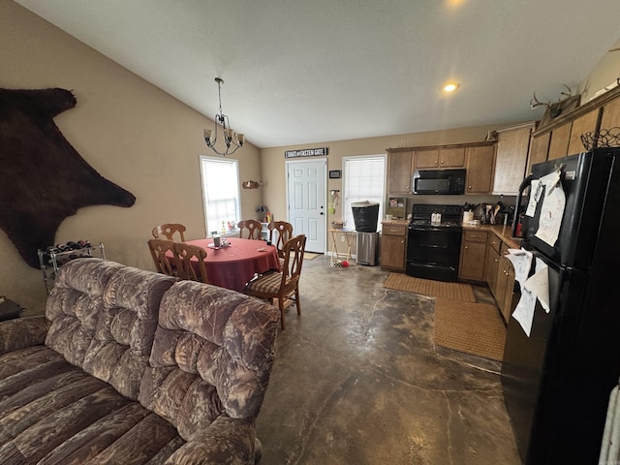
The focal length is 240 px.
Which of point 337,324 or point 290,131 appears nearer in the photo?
point 337,324

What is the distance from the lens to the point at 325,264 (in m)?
4.79

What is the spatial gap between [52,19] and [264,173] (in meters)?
3.66

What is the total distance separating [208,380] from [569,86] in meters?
4.19

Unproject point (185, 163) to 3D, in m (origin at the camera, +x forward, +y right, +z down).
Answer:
(3.89, -1.98, -1.10)

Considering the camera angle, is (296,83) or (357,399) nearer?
(357,399)

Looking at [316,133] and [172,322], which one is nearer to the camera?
[172,322]

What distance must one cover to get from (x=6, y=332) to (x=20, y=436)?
92 centimetres

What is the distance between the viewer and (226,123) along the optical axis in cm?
430

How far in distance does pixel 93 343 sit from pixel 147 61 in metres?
3.08

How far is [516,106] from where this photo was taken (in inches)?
124

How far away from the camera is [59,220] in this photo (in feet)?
8.57

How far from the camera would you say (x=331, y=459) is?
1379 millimetres

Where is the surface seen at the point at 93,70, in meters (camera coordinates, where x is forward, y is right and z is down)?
(2.79, -2.47, -1.85)

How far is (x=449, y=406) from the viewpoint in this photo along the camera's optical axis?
1.70 metres

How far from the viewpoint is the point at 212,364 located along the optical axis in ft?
3.57

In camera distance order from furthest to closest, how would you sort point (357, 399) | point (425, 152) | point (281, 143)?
1. point (281, 143)
2. point (425, 152)
3. point (357, 399)

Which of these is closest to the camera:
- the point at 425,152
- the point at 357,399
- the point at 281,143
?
the point at 357,399

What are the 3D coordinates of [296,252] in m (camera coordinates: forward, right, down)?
(2.63, -0.14, 0.21)

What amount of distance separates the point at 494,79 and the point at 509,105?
728 millimetres

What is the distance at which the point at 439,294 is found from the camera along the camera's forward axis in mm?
3389

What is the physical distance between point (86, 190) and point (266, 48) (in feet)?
8.38

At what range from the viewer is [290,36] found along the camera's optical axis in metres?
2.30
